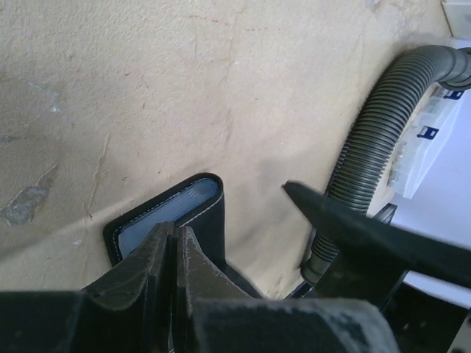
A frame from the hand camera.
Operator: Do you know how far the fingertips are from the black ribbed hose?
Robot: 15.1 in
